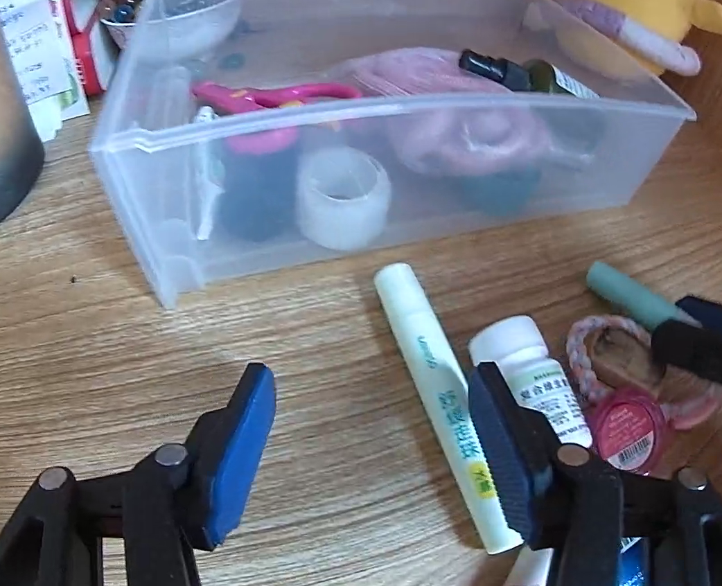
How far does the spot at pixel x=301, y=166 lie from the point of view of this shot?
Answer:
0.122 metres.
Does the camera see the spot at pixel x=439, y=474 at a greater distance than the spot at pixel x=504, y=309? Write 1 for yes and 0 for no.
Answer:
0
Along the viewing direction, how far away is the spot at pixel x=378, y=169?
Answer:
0.134 metres.
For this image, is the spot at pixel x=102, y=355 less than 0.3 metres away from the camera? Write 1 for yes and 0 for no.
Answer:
1
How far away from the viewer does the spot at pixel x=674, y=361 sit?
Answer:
0.133 metres.
